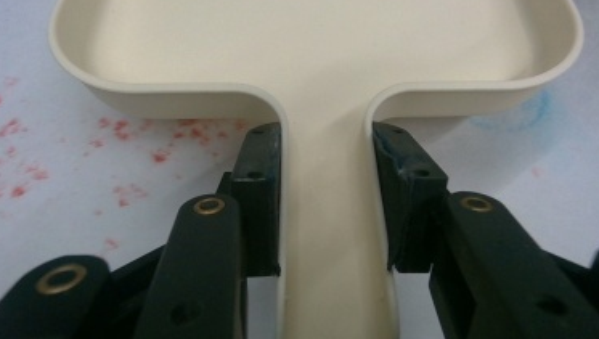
Which is farther away in this picture, pixel <336, 82> or pixel <225, 85>? pixel <336, 82>
So how far away from us is the dustpan handle at <330, 248> in this picture? (Unit: cm) about 10 cm
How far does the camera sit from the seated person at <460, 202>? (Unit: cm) The camera can't see the seated person from here.
